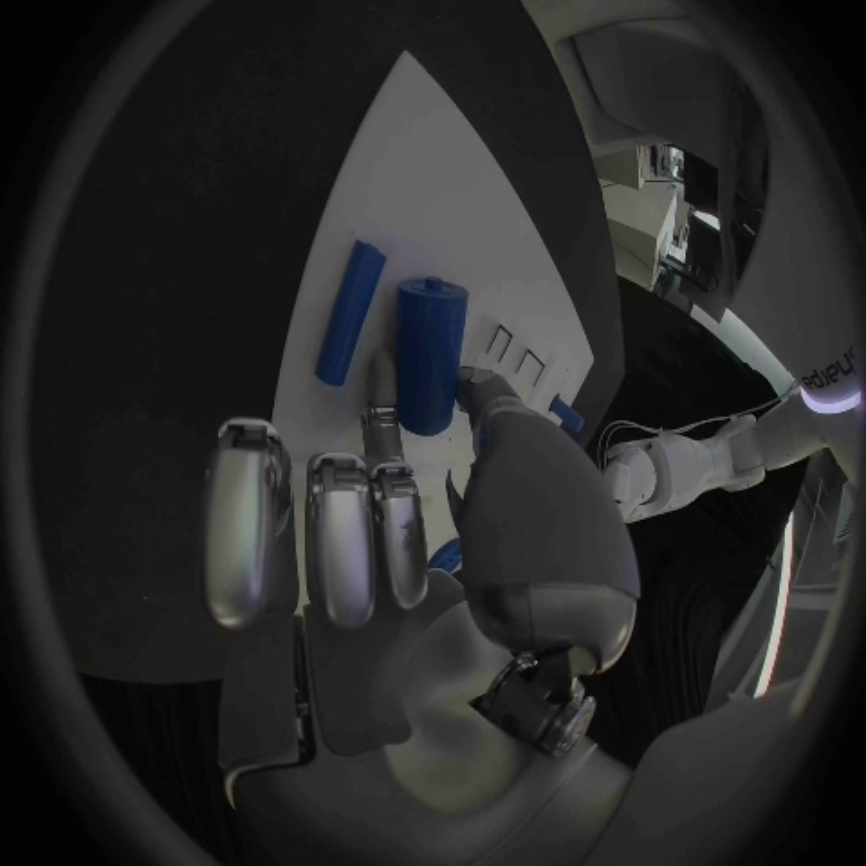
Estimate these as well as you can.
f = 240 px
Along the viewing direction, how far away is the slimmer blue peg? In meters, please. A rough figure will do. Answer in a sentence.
The scene depth at the slimmer blue peg is 0.09 m.
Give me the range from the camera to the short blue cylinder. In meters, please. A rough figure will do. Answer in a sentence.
Looking through the camera, the short blue cylinder is about 0.11 m away.
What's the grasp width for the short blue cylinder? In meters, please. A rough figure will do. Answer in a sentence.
A gripper closing on the short blue cylinder needs an opening of about 0.03 m.
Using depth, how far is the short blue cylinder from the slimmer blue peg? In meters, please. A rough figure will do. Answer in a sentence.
The distance from the short blue cylinder to the slimmer blue peg is 0.04 m.
